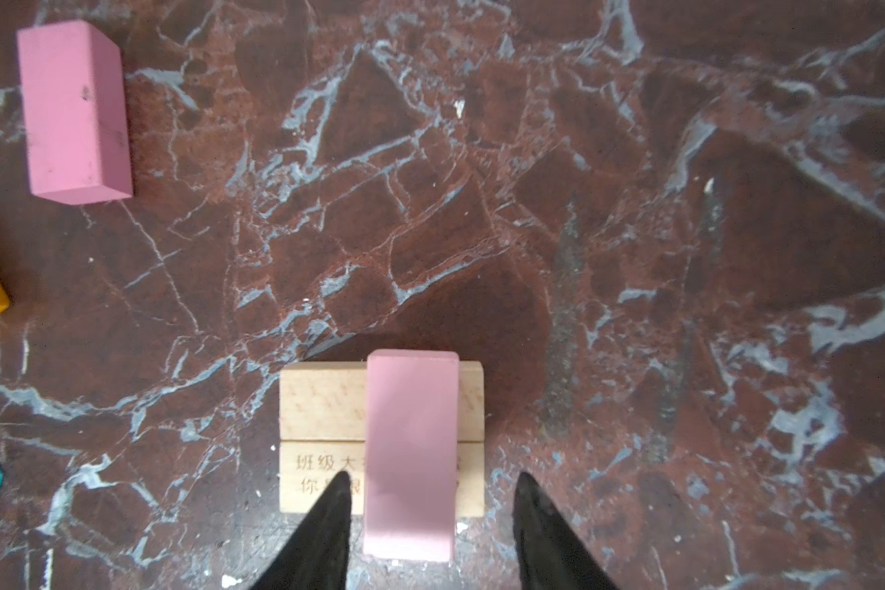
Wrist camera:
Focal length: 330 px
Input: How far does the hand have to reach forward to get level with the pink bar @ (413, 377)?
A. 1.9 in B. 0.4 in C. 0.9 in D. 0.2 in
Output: C. 0.9 in
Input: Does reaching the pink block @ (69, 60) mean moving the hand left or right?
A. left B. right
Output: A. left
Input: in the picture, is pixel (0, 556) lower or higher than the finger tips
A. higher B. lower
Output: B. lower
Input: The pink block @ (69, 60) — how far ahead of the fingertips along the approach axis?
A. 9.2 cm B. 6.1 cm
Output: A. 9.2 cm
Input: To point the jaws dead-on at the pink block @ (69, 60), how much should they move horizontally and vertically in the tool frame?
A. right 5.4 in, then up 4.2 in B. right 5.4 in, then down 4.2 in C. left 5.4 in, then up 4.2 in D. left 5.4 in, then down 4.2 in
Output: C. left 5.4 in, then up 4.2 in
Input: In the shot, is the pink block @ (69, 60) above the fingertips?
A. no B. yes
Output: B. yes
